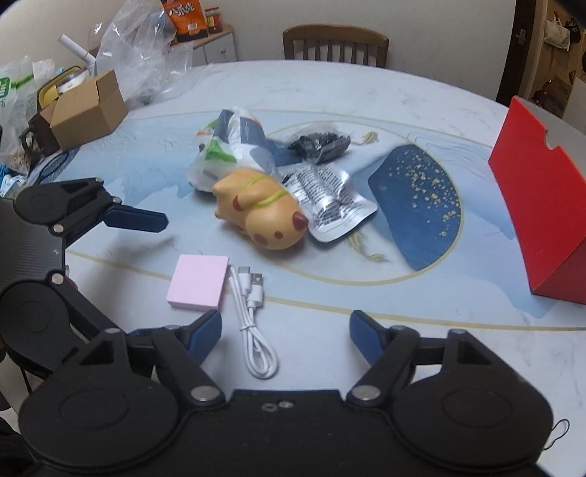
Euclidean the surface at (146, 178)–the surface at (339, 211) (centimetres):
23.0
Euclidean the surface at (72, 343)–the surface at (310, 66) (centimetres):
63.1
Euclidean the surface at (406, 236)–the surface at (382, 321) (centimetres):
8.2
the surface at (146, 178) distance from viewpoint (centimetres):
29.0
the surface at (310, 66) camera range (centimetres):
50.5
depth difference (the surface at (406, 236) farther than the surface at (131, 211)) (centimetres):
3.4
